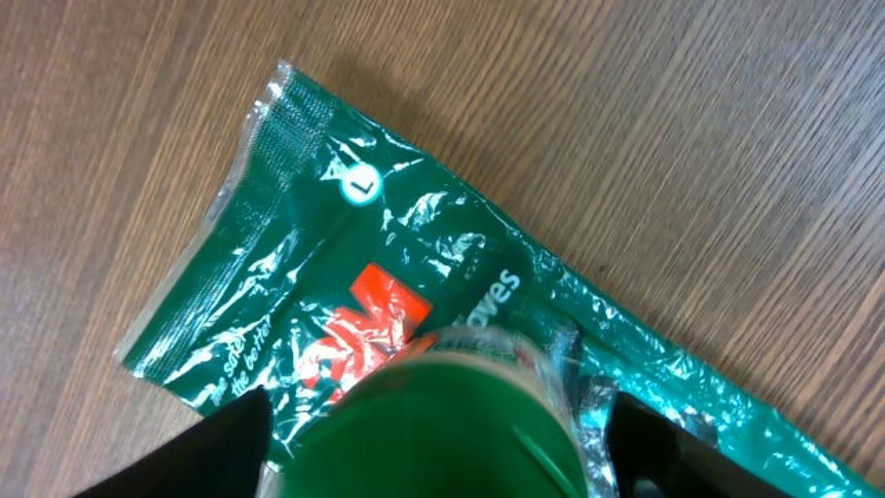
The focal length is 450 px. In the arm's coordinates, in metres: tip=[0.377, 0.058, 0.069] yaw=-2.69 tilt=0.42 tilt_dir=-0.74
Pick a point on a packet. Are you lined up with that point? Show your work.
Packet: pixel (351, 253)
Spot straight below the gripper: (469, 338)
Error right in the image: about -0.044 m
Error up in the image: about 0.030 m
Image right, in the arm's axes = (cos(yaw), sin(yaw)) = (cos(-2.69), sin(-2.69)) = (-0.900, -0.436)
Image up, in the arm's axes = (-sin(yaw), cos(yaw)) = (0.436, -0.900)
Move = error right * image right + error up * image up = -0.044 * (-0.900, -0.436) + 0.030 * (0.436, -0.900) = (0.053, -0.008) m
Goal = tip + move = (0.377, 0.058) + (0.053, -0.008) = (0.430, 0.050) m
Distance to move = sqrt(0.053^2 + (-0.008)^2) = 0.054 m
Lined up (within 0.02 m)? 0.054 >= 0.02, so no
